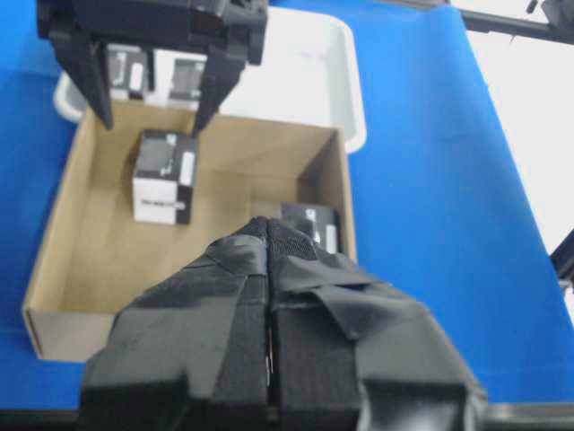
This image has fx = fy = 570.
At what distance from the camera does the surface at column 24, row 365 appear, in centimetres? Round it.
around 39 cm
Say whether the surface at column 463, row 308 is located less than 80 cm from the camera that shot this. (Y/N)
Y
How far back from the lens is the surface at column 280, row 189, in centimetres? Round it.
around 54 cm
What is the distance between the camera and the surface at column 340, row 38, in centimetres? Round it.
around 65 cm
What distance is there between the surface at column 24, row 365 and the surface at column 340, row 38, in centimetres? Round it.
around 47 cm
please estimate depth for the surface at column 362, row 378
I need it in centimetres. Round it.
around 8 cm
